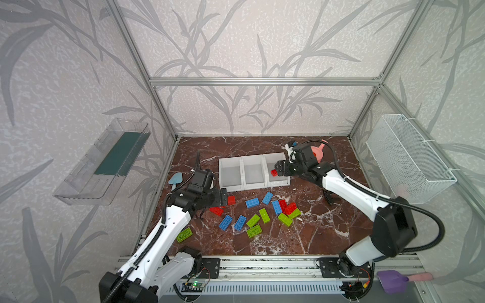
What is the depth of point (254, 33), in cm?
81.7
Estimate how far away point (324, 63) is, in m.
0.915
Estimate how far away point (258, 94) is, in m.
1.048
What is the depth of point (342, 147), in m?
1.165
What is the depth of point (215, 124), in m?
1.210
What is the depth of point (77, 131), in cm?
59.8
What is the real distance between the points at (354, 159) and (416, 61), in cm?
54.5
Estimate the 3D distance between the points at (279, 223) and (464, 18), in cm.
99.3
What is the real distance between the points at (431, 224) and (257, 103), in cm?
95.2
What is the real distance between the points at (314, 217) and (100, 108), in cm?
99.9
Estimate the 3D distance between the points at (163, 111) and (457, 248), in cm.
142.0
